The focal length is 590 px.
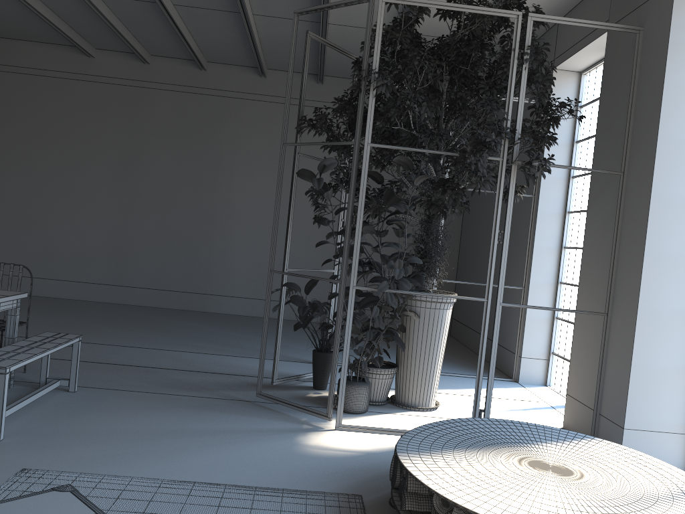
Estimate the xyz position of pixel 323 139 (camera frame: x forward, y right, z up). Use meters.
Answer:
(10.41, -0.33, 2.06)

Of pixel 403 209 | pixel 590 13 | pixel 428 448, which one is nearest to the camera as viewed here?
pixel 428 448

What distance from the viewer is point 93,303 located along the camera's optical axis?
10.1 m

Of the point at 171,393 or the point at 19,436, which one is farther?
the point at 171,393

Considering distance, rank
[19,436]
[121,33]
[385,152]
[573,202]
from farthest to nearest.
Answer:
1. [121,33]
2. [573,202]
3. [385,152]
4. [19,436]

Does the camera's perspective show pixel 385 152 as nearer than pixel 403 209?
No

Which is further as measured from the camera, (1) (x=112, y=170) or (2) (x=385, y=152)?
(1) (x=112, y=170)

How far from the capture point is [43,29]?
939cm

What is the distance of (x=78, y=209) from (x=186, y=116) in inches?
96.5

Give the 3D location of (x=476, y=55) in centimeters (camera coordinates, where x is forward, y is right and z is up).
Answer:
(500, 113, 170)

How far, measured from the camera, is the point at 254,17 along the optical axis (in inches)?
311

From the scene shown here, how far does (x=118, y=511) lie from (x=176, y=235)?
7.70m

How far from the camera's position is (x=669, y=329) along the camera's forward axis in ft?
14.4

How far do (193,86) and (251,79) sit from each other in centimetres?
100

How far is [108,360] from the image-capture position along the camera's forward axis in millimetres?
6178

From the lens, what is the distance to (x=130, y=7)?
8016 millimetres

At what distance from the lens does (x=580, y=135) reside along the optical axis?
696 cm

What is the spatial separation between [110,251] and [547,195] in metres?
7.24

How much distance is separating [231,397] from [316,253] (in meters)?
5.39

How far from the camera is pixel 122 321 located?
8590mm

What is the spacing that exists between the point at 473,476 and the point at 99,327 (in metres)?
6.32

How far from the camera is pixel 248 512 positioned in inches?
124

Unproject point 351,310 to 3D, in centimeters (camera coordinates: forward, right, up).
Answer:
(465, 7, -42)
